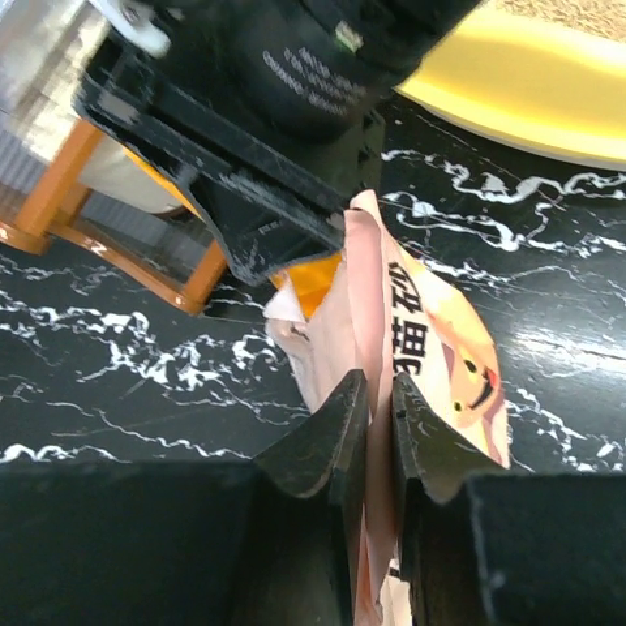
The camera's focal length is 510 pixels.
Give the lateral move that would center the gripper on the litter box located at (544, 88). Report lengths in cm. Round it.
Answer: The lateral shift required before the jaws line up with the litter box located at (544, 88) is 10 centimeters to the right.
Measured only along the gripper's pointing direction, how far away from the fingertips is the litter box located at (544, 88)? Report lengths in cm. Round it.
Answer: The forward offset of the litter box located at (544, 88) from the gripper's fingertips along the approach axis is 22 centimeters.
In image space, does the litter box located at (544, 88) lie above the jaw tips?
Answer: Yes.
